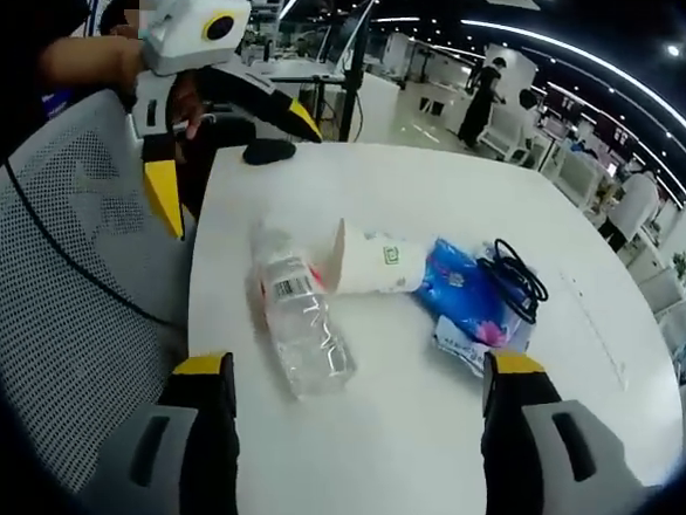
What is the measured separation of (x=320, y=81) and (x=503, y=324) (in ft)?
1.984

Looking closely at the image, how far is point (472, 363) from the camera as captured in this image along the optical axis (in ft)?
0.627

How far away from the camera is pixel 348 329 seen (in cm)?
22.4

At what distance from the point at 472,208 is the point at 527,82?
19.627 ft

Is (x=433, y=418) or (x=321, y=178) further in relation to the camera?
(x=321, y=178)

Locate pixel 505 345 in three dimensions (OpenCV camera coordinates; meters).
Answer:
(0.169, 0.096, 0.208)

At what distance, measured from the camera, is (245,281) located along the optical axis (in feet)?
0.790

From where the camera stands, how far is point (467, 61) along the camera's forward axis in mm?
3823

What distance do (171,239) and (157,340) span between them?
0.119 metres

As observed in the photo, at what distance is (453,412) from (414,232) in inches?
9.48

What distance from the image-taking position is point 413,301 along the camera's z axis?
0.840ft

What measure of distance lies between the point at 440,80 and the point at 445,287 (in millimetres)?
6117

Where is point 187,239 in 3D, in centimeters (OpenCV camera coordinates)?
(-19.5, -2.1, 26.6)

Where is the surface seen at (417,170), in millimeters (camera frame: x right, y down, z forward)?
(155, -184, 481)

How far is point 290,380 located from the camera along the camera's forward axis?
0.179 meters

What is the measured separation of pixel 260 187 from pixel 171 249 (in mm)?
171

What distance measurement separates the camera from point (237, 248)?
268mm

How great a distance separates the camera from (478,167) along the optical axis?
58.4cm

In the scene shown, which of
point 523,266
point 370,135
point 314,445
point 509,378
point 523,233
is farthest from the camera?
point 370,135

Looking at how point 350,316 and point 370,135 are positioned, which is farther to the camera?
point 370,135

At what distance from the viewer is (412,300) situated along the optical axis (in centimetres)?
25.7

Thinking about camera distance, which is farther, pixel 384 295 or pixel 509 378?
pixel 384 295

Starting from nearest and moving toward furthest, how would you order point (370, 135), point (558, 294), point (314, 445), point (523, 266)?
point (314, 445), point (523, 266), point (558, 294), point (370, 135)
